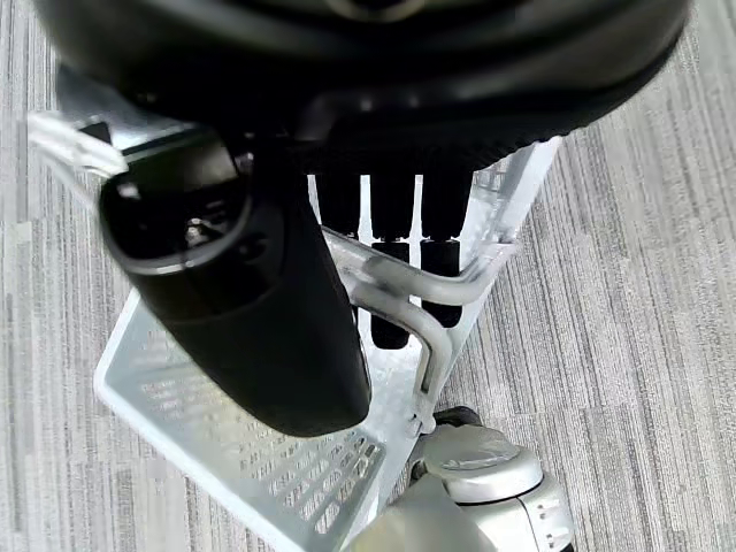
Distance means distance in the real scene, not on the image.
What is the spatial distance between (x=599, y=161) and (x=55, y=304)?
115.6 cm

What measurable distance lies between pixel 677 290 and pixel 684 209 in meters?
0.143

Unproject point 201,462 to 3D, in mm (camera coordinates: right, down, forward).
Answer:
(-144, 153, 301)

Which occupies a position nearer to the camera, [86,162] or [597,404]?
[86,162]

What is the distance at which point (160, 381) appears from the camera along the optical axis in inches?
13.86

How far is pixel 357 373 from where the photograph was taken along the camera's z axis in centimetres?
8.3

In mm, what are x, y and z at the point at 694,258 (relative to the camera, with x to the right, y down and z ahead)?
(556, -49, 589)

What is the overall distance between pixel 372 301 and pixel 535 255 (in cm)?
60.2

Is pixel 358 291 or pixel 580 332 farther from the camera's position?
pixel 580 332

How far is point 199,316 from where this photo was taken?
5.4cm

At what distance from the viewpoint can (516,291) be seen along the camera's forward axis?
0.623m

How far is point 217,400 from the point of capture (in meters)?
0.368

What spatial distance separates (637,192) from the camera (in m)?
0.615

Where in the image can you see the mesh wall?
(220, 442)

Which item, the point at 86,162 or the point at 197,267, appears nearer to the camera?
the point at 197,267

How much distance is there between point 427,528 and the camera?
211 millimetres

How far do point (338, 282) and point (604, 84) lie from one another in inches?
2.12

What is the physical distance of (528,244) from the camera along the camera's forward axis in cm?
63.1
